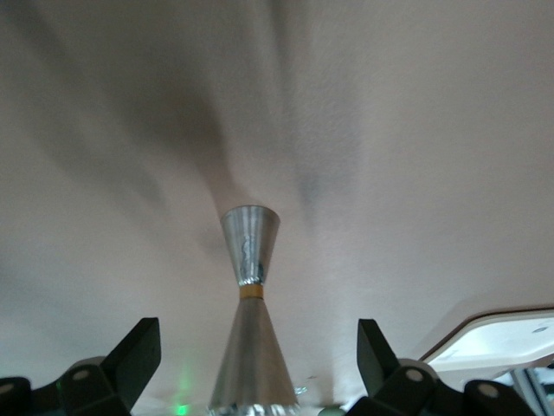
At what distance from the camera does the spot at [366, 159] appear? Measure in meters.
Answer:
0.191
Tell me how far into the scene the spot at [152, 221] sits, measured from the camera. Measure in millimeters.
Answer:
225
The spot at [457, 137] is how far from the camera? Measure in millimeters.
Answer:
181
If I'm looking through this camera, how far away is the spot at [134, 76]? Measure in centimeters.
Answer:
14.2
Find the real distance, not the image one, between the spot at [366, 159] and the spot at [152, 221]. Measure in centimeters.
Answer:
14.4
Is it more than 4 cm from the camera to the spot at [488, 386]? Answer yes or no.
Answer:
yes
